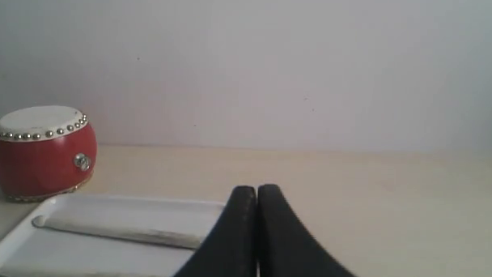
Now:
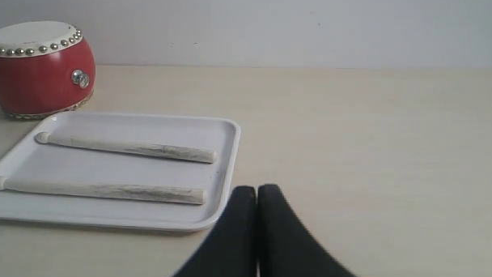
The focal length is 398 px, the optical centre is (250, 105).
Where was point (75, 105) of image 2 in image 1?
[75, 187]
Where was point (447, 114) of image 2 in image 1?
[438, 200]
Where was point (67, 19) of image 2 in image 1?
[71, 101]
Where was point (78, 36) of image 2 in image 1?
[83, 120]
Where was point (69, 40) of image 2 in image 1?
[74, 125]
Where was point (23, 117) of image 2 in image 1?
[22, 199]
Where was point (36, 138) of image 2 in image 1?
[33, 221]
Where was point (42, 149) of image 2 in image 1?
[38, 233]
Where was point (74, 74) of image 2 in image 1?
[77, 157]
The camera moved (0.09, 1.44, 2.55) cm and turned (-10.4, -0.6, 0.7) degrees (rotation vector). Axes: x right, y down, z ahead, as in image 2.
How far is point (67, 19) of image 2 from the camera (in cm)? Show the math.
Match in image 1: (71, 101)
Lens distortion: small
Corrected for the turn = (71, 101) rotated by (10.4, 0.6, -0.7) degrees = (72, 30)
Disparity in y = 30 - 19 = 11 px
Pixels from centre = 30 - 105 = -75 px
Depth = (focal length * move down - pixels from centre * move ahead) / disparity = (398 * 1.44 - (-75) * 2.55) / 11 = (573.12 - (-191.25)) / 11 = 764.37 / 11 = 69.5 cm
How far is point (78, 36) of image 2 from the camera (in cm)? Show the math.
Match in image 1: (83, 120)
Lens distortion: small
Corrected for the turn = (83, 120) rotated by (10.4, 0.6, -0.7) degrees = (86, 49)
Disparity in y = 49 - 36 = 13 px
Pixels from centre = 49 - 105 = -56 px
Depth = (focal length * move down - pixels from centre * move ahead) / disparity = (398 * 1.44 - (-56) * 2.55) / 13 = (573.12 - (-142.8)) / 13 = 715.92 / 13 = 55.1 cm
